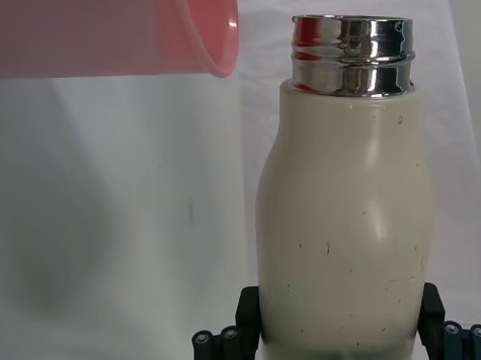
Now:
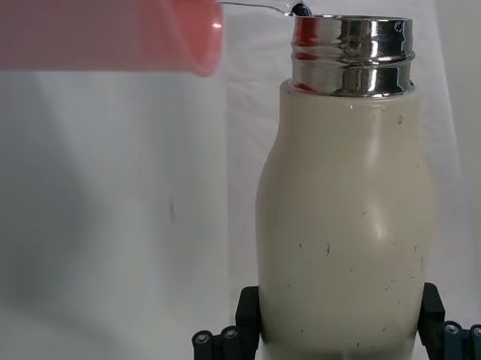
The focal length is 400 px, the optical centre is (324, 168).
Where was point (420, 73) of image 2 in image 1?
[434, 64]
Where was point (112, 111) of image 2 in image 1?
[129, 115]
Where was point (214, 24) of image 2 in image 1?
[230, 24]
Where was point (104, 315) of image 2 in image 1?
[128, 318]
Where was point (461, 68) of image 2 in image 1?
[476, 58]
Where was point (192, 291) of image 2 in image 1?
[213, 292]
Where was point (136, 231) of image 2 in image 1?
[156, 233]
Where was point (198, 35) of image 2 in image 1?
[214, 36]
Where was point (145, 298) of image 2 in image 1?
[167, 300]
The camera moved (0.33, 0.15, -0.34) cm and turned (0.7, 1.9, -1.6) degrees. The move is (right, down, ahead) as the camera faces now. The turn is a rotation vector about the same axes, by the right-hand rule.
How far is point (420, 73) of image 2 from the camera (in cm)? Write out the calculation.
In image 1: (434, 64)
Lens distortion: small
With the camera's turn undone = (434, 64) rotated by (-0.7, -1.9, 1.6) degrees = (422, 73)
Disparity in x = 422 - 420 = 2 px, too small to triangulate
Depth by eye ~ 57.4 cm
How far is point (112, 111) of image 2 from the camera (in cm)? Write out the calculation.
In image 1: (129, 115)
Lens distortion: small
With the camera's turn undone = (129, 115) rotated by (-0.7, -1.9, 1.6) degrees = (114, 113)
Disparity in x = 114 - 112 = 2 px, too small to triangulate
Depth by eye ~ 23.1 cm
